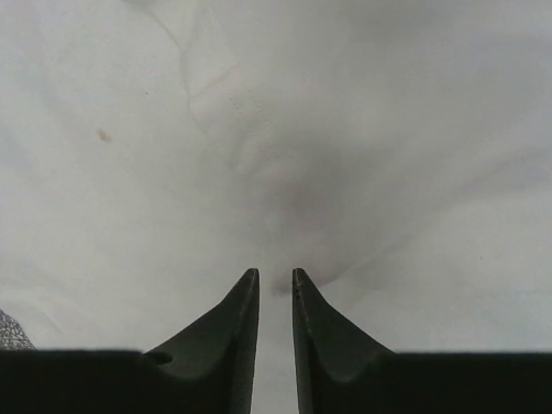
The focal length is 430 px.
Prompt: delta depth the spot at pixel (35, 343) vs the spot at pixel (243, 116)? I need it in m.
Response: 0.089 meters.

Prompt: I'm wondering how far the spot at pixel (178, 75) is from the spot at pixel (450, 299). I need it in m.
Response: 0.131 meters.

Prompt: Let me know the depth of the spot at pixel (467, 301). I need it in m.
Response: 0.163 meters.

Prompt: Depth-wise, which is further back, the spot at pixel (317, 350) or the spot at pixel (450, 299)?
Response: The spot at pixel (450, 299).

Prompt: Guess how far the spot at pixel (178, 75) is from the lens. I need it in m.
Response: 0.154 meters.

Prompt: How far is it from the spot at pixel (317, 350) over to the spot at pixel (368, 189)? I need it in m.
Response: 0.087 meters.

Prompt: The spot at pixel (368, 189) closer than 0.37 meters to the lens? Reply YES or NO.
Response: YES.

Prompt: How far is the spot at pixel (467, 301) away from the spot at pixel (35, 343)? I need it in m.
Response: 0.230 meters.

